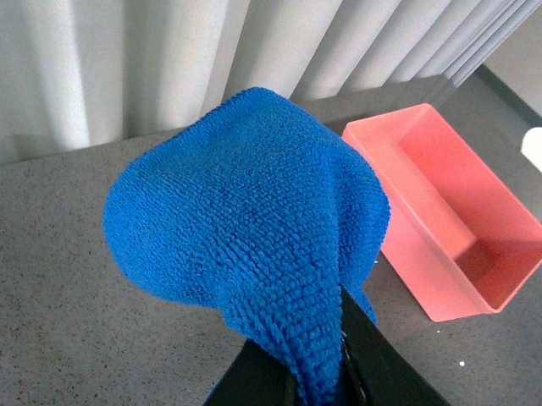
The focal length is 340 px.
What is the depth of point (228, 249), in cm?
8.1
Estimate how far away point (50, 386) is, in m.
0.310
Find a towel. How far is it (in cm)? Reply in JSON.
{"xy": [246, 216], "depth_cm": 8.6}
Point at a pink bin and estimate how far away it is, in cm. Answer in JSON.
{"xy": [461, 244], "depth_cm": 60.2}
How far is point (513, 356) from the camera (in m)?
0.515
